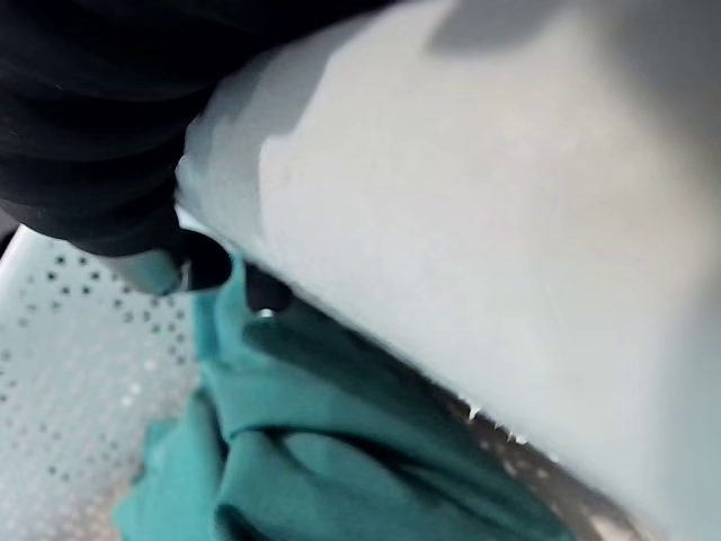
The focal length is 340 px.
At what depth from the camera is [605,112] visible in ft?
0.102

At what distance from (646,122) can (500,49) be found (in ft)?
0.053

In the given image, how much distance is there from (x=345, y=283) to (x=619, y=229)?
0.041m

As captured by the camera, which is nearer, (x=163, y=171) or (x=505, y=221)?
(x=505, y=221)

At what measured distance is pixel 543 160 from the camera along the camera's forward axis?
0.113 feet

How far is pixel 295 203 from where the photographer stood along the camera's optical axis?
0.211ft

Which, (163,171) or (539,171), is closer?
(539,171)

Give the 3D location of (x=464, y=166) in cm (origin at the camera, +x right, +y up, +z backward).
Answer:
(1.3, 1.4, -4.0)

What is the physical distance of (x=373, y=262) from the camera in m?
0.055

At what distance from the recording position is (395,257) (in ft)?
0.167

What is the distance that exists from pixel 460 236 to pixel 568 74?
1.9cm

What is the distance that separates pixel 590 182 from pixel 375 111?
0.092 ft

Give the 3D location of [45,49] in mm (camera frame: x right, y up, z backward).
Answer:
(-30, 23, -33)

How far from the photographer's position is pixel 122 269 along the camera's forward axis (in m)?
0.095

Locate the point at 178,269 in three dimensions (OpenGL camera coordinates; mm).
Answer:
(-55, 5, -107)

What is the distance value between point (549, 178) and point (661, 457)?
3.1 cm

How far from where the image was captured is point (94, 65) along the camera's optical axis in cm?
4.0

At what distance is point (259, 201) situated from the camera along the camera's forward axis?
0.200 ft

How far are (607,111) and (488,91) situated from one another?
12mm

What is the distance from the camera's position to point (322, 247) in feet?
0.210

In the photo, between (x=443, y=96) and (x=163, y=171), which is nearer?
(x=443, y=96)
